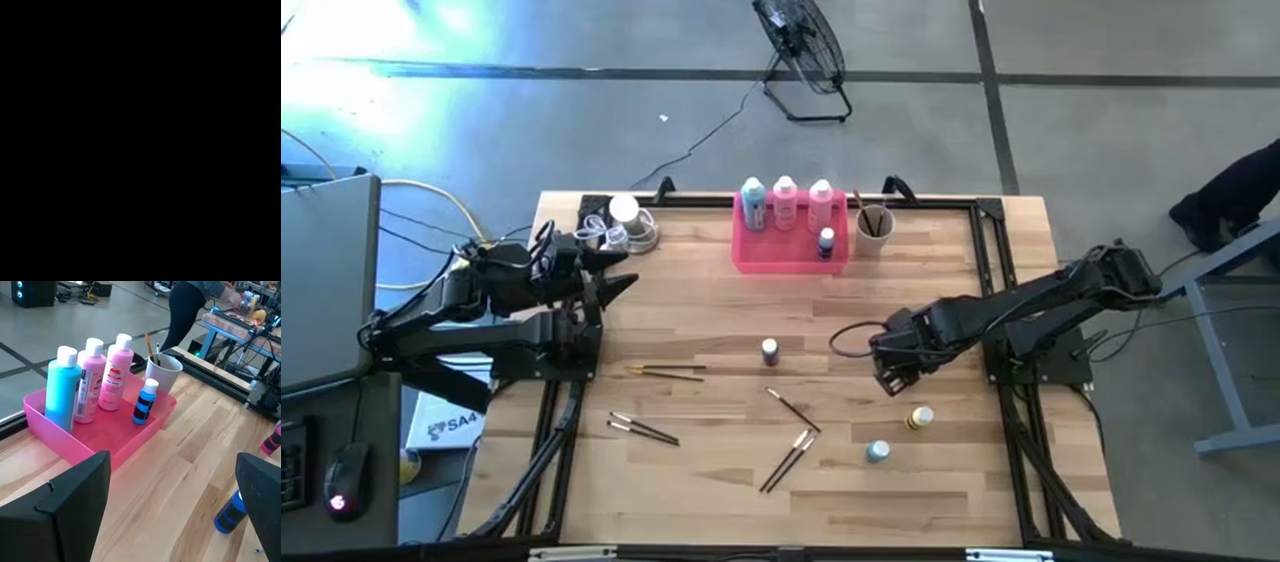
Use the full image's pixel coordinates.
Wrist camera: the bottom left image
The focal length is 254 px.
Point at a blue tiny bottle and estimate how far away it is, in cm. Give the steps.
Location: (147, 401)
Opposite edges: (137, 424), (153, 379)
Size in the image = √((153 - 137)² + (424 - 379)²) = 48 px
Physical size ≈ 10.4 cm
Depth = focal length × physical size / size in the image = 254 × 10.4 / 48 = 55.0 cm
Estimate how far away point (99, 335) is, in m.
3.128
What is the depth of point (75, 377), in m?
0.380
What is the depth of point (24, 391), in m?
1.879
